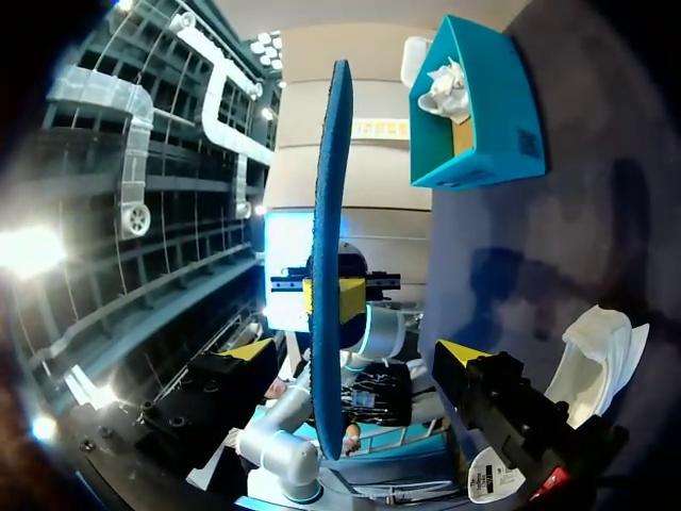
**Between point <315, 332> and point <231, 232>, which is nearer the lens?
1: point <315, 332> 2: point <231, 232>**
1

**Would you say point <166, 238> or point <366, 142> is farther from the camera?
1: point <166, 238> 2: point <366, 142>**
1

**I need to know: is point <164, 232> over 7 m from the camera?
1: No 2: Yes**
1

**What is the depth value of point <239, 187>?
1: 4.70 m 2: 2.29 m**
1

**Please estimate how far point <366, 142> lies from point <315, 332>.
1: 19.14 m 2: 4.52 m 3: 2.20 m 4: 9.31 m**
3

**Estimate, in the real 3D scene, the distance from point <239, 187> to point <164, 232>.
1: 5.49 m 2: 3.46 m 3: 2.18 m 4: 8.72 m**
3

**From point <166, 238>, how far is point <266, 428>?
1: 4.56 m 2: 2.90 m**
1

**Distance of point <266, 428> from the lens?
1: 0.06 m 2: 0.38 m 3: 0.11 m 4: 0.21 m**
2

